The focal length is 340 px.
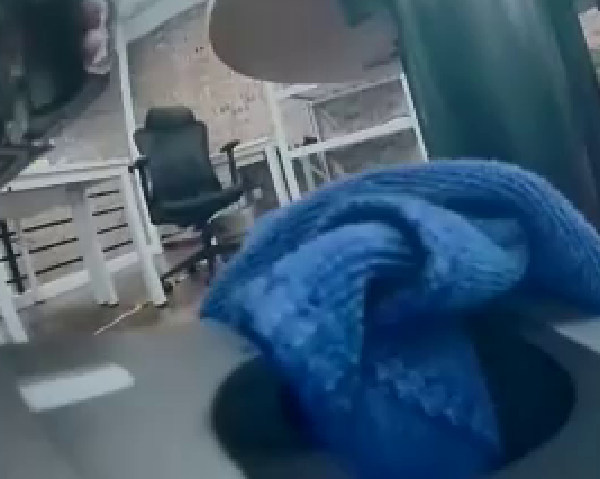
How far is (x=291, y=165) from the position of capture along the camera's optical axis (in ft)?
7.935

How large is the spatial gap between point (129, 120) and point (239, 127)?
1490mm

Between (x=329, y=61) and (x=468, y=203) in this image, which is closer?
(x=468, y=203)

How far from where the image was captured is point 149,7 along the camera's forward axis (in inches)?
133.03

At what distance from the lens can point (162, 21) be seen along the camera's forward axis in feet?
10.958

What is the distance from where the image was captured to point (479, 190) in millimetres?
76

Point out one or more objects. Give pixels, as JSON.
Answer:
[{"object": "blue cloth", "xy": [398, 306]}]

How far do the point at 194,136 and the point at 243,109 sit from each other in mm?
832

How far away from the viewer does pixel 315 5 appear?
0.432 metres

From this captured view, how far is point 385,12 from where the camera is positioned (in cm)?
47.0

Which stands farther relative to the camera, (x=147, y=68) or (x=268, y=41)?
(x=147, y=68)

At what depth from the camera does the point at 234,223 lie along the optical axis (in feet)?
8.777

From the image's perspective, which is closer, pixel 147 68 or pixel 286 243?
pixel 286 243

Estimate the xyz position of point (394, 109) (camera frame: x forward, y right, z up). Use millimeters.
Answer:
(2586, 732, 1045)

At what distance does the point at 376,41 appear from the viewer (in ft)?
2.059

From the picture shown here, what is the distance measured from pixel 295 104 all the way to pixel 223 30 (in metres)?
2.582

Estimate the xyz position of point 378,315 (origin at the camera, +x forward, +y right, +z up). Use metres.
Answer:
(0.087, 0.018, -0.019)

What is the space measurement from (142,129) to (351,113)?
1.603 meters
